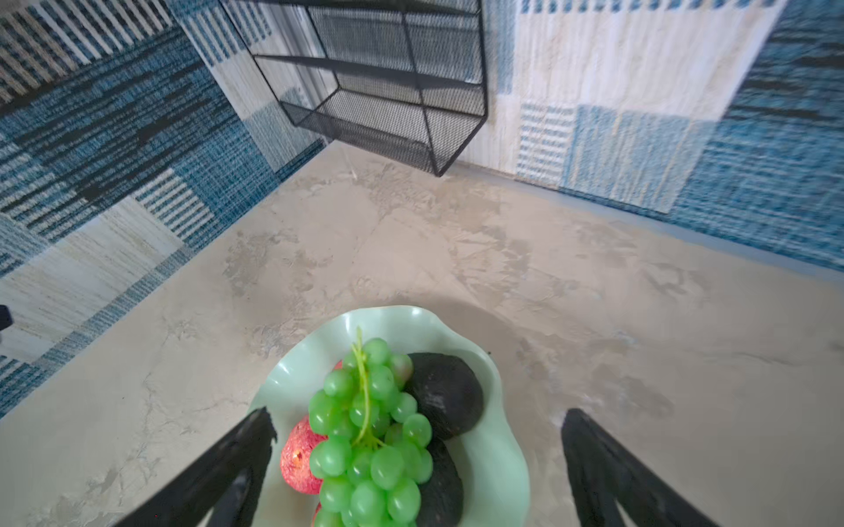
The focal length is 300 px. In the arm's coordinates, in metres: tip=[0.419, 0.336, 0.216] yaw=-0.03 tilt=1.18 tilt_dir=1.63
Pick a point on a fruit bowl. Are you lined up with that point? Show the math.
Fruit bowl: at (488, 456)
Spot straight below the gripper: (459, 485)
Gap right in the picture ≈ 0.023 m
Gap up in the picture ≈ 0.017 m
Picture right, in the arm's axes = (cos(yaw), sin(yaw)) = (cos(-0.03), sin(-0.03)) = (1.000, -0.030)
Picture up, in the arm's axes = (-sin(yaw), cos(yaw)) = (0.030, 1.000)
Move = gap right · picture right + gap up · picture up = 0.023 · (1.000, -0.030) + 0.017 · (0.030, 1.000) = (0.024, 0.016) m
New position = tip + move = (0.419, 0.336) + (0.024, 0.016) = (0.443, 0.352) m
Distance to move = √(0.024² + 0.016²) = 0.029 m
Lined up (within 0.02 m)? 0.029 ≥ 0.02, so no
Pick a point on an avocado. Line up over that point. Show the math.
Avocado: at (443, 387)
Spot straight below the gripper: (459, 485)
Gap right in the picture ≈ -0.003 m
Gap up in the picture ≈ 0.053 m
Picture right, in the arm's axes = (cos(yaw), sin(yaw)) = (cos(-0.03), sin(-0.03)) = (1.000, -0.030)
Picture up, in the arm's axes = (-sin(yaw), cos(yaw)) = (0.030, 1.000)
Move = gap right · picture right + gap up · picture up = -0.003 · (1.000, -0.030) + 0.053 · (0.030, 1.000) = (-0.001, 0.053) m
New position = tip + move = (0.419, 0.336) + (-0.001, 0.053) = (0.418, 0.389) m
Distance to move = √((-0.001)² + 0.053²) = 0.053 m
Lined up to begin with (within 0.02 m)? 0.053 ≥ 0.02, so no
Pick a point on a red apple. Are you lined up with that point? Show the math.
Red apple: at (303, 440)
Spot straight below the gripper: (459, 485)
Gap right in the picture ≈ -0.121 m
Gap up in the picture ≈ 0.030 m
Picture right, in the arm's axes = (cos(yaw), sin(yaw)) = (cos(-0.03), sin(-0.03)) = (1.000, -0.030)
Picture up, in the arm's axes = (-sin(yaw), cos(yaw)) = (0.030, 1.000)
Move = gap right · picture right + gap up · picture up = -0.121 · (1.000, -0.030) + 0.030 · (0.030, 1.000) = (-0.120, 0.034) m
New position = tip + move = (0.419, 0.336) + (-0.120, 0.034) = (0.299, 0.370) m
Distance to move = √((-0.120)² + 0.034²) = 0.125 m
Lined up (within 0.02 m)? 0.125 ≥ 0.02, so no
